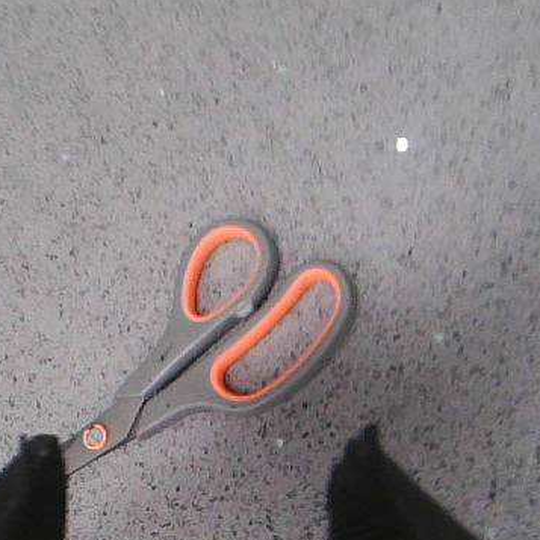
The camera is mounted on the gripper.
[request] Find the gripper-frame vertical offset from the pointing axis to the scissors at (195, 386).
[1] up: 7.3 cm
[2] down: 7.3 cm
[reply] [2]
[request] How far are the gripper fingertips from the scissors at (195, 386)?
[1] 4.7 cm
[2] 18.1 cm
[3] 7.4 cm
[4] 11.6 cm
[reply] [2]
